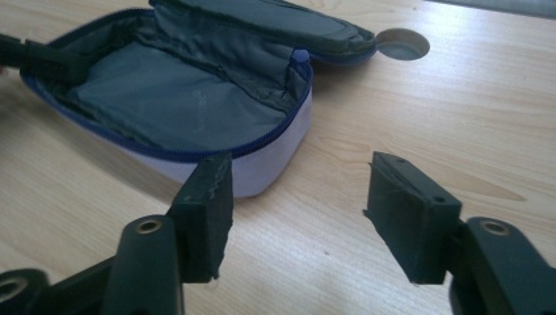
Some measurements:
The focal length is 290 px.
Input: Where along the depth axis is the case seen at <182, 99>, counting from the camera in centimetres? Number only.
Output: 22.7
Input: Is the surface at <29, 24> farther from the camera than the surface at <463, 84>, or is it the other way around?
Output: surface at <29, 24>
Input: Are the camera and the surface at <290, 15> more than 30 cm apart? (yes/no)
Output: no
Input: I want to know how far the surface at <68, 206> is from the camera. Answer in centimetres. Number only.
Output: 19.1
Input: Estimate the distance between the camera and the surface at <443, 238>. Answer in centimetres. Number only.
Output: 7.1
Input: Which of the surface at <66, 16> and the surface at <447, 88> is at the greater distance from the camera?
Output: surface at <66, 16>
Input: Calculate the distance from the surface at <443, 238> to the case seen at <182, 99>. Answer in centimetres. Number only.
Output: 20.6
